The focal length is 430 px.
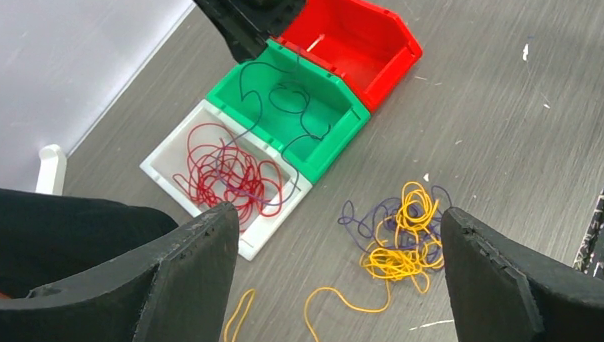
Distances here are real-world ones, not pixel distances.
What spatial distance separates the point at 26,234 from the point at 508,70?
1.853 feet

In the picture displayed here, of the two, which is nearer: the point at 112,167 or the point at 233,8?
the point at 233,8

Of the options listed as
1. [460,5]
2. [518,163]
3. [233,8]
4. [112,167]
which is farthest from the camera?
[112,167]

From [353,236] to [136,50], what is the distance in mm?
502

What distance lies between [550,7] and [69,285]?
699 mm

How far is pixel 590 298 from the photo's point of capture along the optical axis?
6.4 centimetres

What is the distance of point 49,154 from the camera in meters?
0.698

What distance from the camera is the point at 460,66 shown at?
59.1cm

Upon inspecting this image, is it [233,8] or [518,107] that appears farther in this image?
[518,107]

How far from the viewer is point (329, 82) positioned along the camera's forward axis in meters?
0.547

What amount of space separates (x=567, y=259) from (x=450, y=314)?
145mm

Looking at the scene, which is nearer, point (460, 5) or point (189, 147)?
point (189, 147)

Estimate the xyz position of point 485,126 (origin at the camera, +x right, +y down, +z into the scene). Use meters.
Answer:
(0.241, -0.058, 0.544)

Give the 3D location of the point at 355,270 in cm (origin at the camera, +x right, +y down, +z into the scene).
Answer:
(6.6, 11.9, 51.8)

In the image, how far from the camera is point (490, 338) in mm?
95

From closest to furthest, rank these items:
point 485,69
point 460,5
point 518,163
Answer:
point 518,163 < point 485,69 < point 460,5

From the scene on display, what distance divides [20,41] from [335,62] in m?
0.432

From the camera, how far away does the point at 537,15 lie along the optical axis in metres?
0.589

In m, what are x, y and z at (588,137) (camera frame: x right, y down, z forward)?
(0.357, -0.041, 0.501)

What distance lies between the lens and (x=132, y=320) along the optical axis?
80 mm

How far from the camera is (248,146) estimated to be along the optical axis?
0.564 m

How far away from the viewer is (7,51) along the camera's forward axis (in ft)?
1.998

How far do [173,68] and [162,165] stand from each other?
0.233 meters
